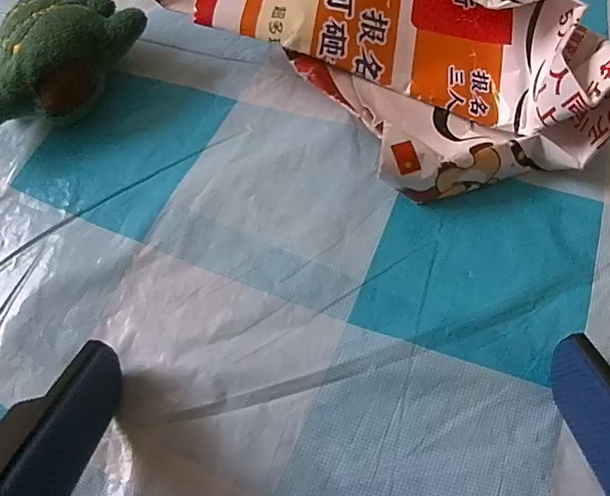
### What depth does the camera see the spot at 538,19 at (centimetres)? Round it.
13

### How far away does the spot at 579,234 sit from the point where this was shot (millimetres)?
121

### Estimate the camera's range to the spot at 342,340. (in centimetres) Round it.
11

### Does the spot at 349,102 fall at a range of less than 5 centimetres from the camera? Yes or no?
no

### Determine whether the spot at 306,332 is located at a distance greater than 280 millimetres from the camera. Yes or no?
no

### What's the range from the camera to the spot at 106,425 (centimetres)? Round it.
10

